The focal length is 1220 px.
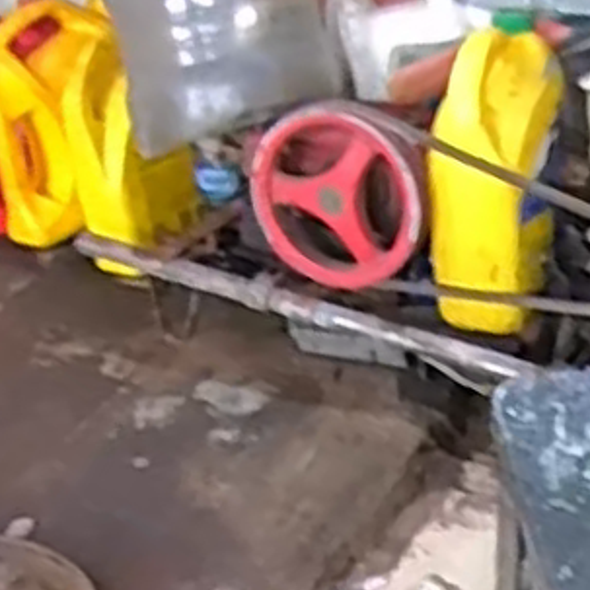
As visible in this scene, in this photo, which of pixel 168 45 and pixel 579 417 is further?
pixel 168 45

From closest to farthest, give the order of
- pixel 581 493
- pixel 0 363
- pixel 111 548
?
pixel 581 493 < pixel 111 548 < pixel 0 363

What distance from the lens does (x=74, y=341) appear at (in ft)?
4.589

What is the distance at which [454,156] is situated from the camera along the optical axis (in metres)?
1.128

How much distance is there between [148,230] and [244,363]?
22.5 cm

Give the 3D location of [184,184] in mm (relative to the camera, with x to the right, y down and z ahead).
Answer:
(-131, -131, 1459)

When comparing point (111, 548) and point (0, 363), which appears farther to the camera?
point (0, 363)

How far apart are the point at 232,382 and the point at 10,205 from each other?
1.178 feet

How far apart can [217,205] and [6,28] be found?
308 mm

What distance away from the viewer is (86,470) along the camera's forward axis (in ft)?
3.903

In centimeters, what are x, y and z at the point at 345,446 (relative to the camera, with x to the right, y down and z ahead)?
(4.9, 14.8, 119.0)

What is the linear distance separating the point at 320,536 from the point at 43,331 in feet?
1.545

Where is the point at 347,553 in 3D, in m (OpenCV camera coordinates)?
(0.047, 0.232, 1.088)

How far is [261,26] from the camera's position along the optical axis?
1.203 meters

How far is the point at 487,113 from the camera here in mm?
1115

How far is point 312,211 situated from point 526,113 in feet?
0.742

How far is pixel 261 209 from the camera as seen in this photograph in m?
1.209

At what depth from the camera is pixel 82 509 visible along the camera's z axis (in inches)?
45.66

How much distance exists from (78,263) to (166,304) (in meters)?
0.242

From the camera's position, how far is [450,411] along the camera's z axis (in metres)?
1.228

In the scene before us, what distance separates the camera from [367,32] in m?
1.318

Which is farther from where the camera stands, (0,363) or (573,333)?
(0,363)

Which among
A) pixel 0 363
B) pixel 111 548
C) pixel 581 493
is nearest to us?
pixel 581 493
